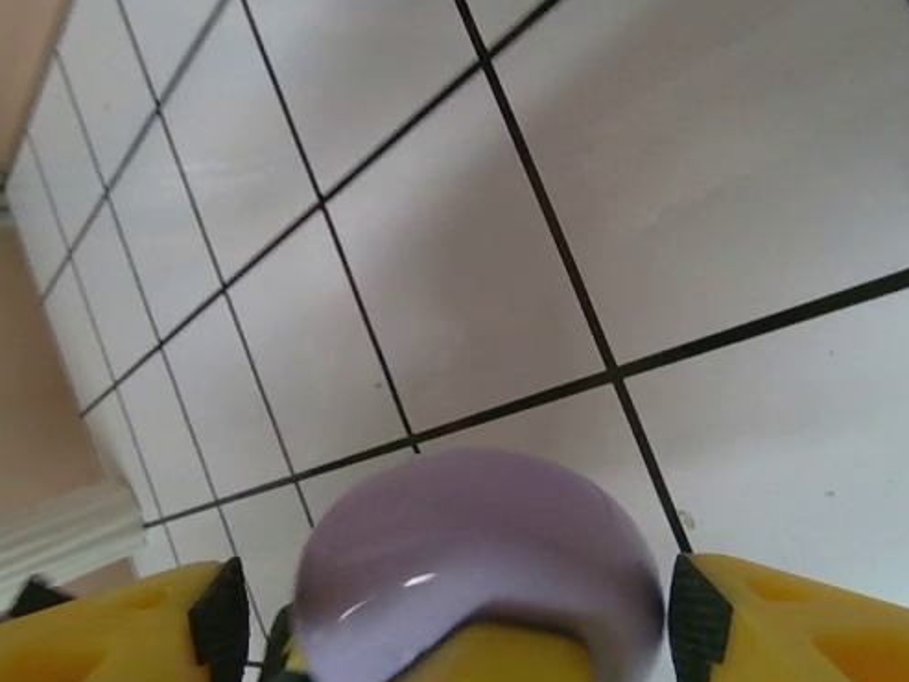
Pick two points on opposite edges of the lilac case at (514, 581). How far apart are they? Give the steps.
Physical size ≈ 4.6 cm
Edge pixels: (296, 579), (661, 584)
Apparent size = √((661 - 296)² + (584 - 579)²) = 365 px
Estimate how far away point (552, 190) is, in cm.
20.9
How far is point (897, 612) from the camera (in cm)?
7.0
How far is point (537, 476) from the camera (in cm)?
8.4
